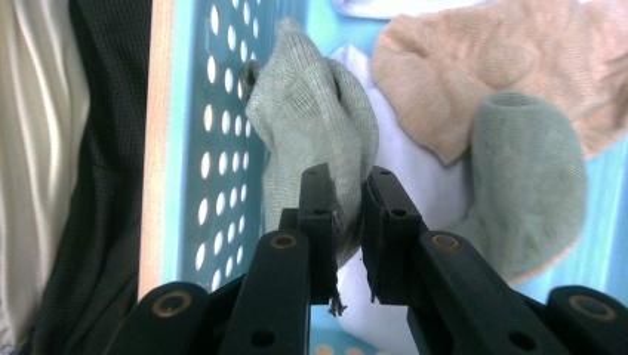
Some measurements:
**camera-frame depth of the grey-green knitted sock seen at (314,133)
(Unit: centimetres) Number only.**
9.2

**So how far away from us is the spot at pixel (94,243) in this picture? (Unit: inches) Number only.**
8.1

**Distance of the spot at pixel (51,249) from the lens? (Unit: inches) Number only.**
7.3

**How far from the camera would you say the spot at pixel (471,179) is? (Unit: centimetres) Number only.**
14.6

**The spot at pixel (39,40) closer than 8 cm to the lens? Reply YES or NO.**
NO

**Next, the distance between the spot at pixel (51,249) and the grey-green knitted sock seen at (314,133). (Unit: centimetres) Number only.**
18.7

